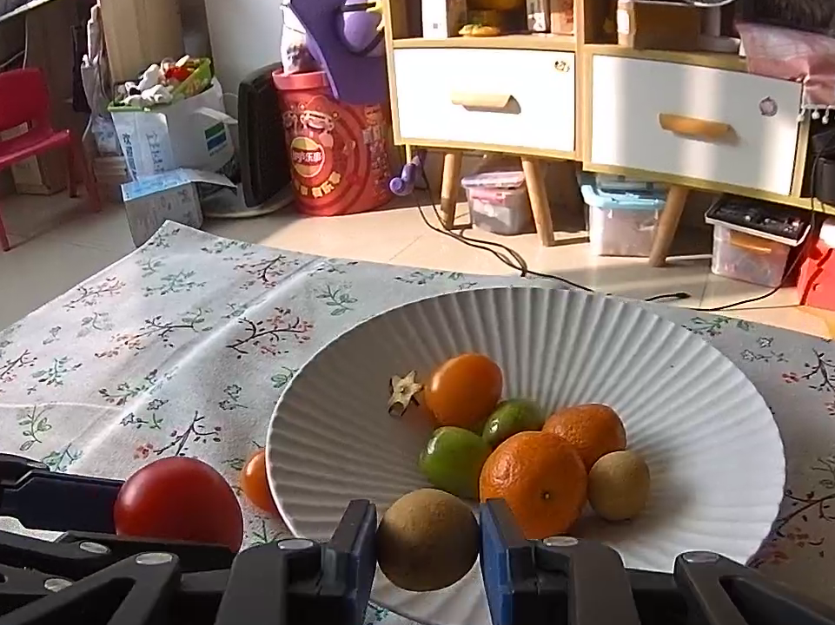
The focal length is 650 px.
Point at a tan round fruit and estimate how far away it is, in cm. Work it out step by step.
Position in the image: (621, 482)
Opposite edges: (619, 450), (619, 520)
Span in pixels = 520 - 450 = 70 px
Physical span ≈ 2.7 cm
Distance from the camera = focal length * physical span / span in pixels = 650 * 2.7 / 70 = 25.1 cm
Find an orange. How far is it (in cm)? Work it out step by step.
Position in the image: (534, 470)
Opposite edges: (497, 448), (578, 516)
Span in pixels = sqrt((578 - 497)^2 + (516 - 448)^2) = 106 px
Physical span ≈ 3.9 cm
Distance from the camera = focal length * physical span / span in pixels = 650 * 3.9 / 106 = 23.9 cm
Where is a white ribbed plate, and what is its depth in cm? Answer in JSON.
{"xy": [693, 416], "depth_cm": 26.8}
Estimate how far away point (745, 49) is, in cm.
86.5
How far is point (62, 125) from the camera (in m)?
1.718
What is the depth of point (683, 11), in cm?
90.7
